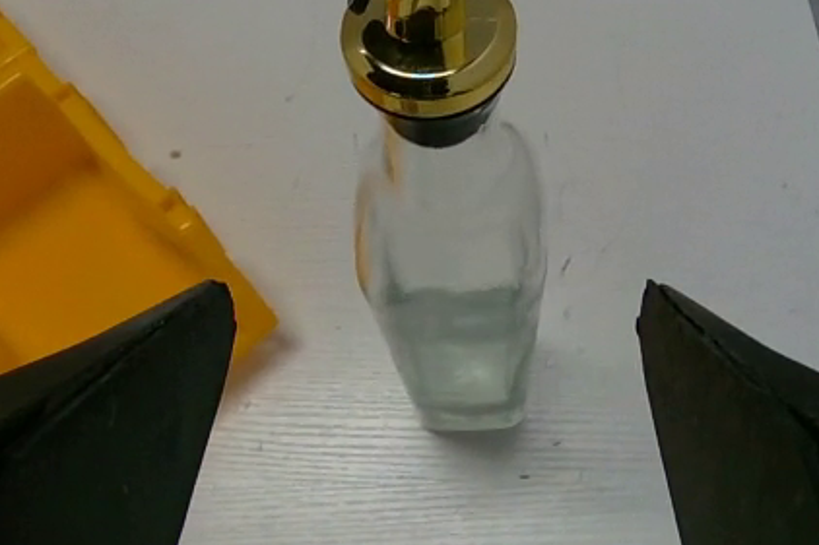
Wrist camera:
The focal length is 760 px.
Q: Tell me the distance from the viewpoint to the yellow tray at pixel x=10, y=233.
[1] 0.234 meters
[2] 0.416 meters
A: [2] 0.416 meters
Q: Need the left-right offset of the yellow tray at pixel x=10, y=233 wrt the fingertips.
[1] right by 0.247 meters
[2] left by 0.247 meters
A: [2] left by 0.247 meters
